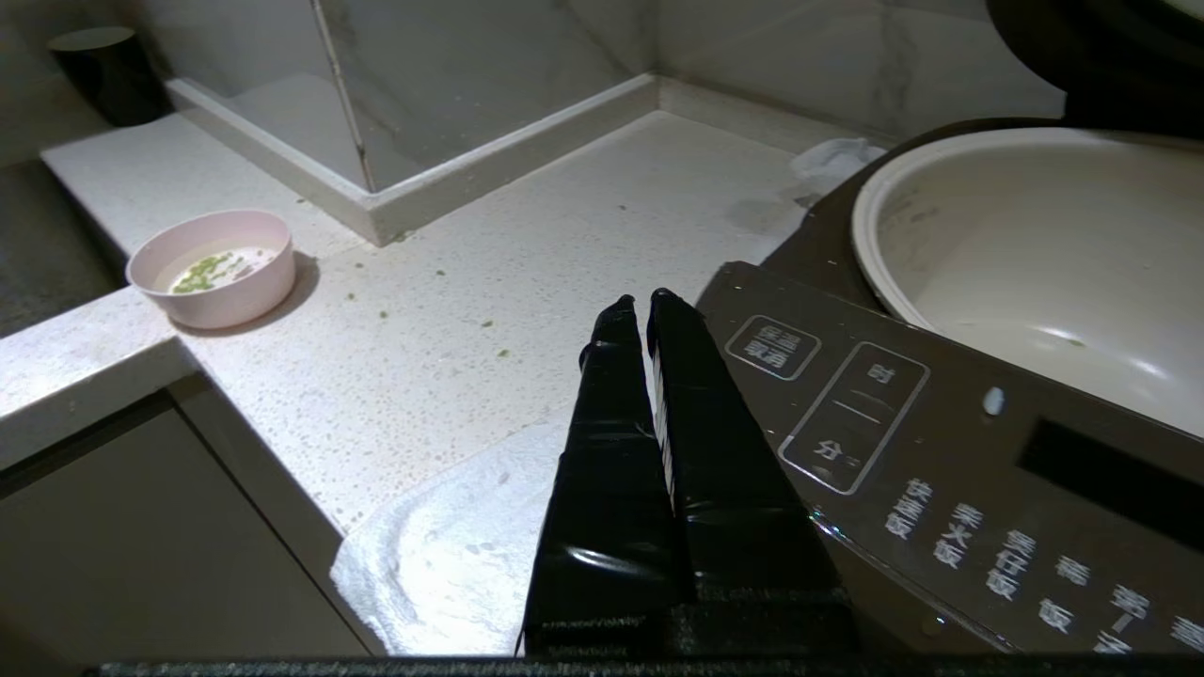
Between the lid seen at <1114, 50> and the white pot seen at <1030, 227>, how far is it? 9.4 cm.
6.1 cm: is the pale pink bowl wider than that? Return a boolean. True
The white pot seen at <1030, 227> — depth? 35.3 cm.
